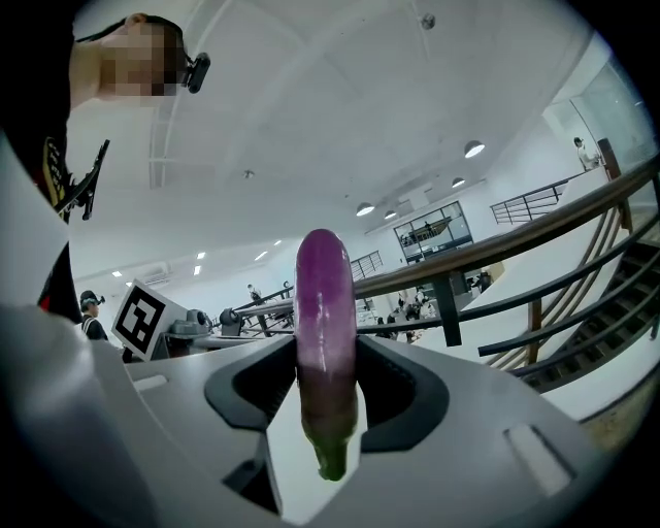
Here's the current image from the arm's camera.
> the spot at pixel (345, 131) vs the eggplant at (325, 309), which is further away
I think the spot at pixel (345, 131).
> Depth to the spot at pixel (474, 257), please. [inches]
Its depth is about 14.8 in.
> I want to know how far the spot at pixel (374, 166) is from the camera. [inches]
Somewhere near 157.2 in.
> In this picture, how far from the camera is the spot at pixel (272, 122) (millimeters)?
Roughly 1938 mm.
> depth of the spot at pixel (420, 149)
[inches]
The depth is 140.0 in.
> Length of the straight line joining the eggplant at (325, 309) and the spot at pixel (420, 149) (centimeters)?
Looks like 543.3 cm.
